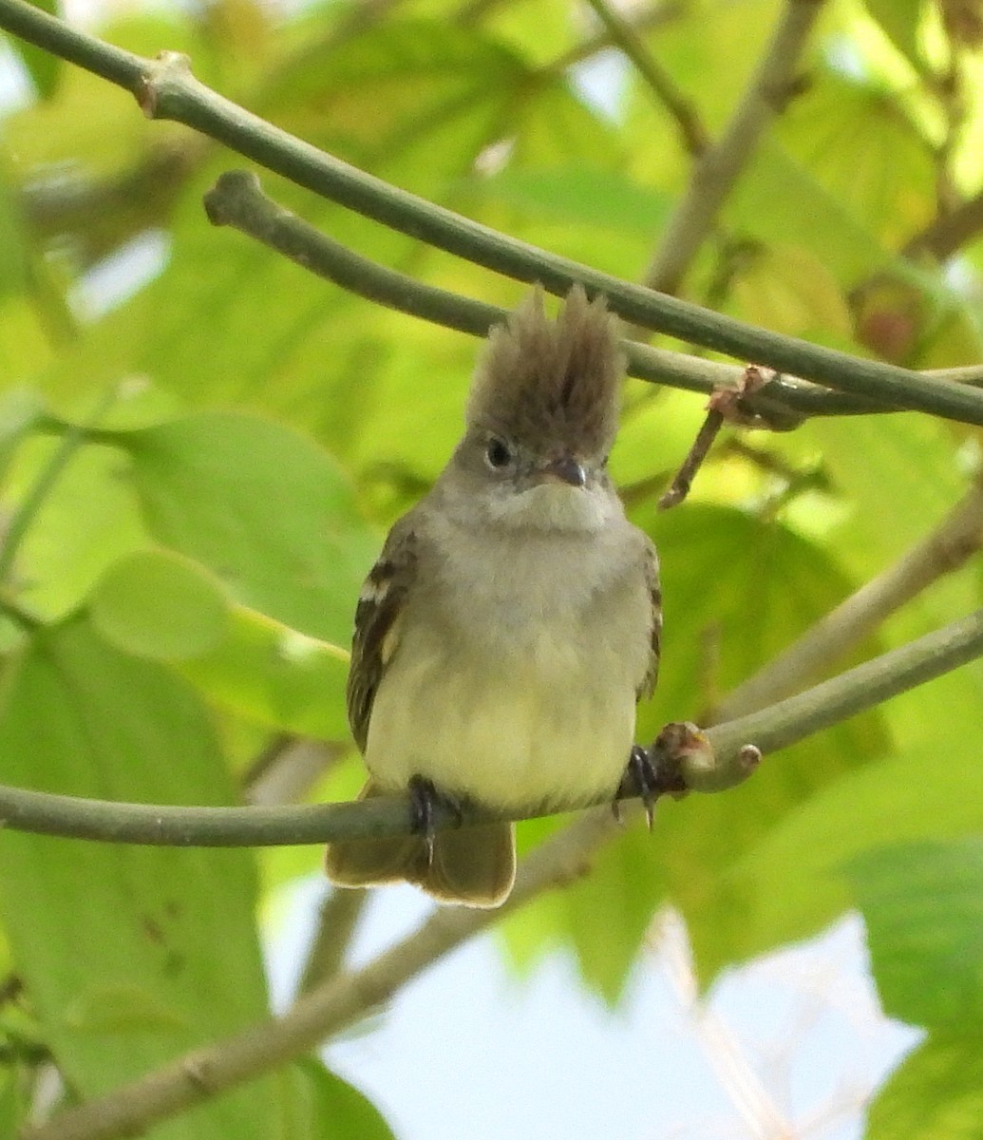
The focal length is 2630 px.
Input: Could you estimate how far the green leaf seen at <721, 828> is from the camera? Report lengths in cm. Round it. Number only.
Output: 54
Input: Is the spot at <32, 750> located more distant from the camera compared to the spot at <126, 142>? Write 1 for yes and 0 for no.
Output: 0
Input: Give me the direct distance from the green leaf seen at <721, 828> to the spot at <32, 750>. Report lengths in cm. Round it. Number only.
Output: 14
Input: What's the range from the camera to the spot at <504, 503>? Report lengths in cm. Round it. Number only.
Output: 56
Input: What's the distance from my viewpoint to the spot at <299, 683>? Report lengths in cm. Round it. Number only.
Output: 52
Input: need distance the spot at <126, 142> to the spot at <299, 683>
Report lengths in cm. Round it. Number only.
Output: 22
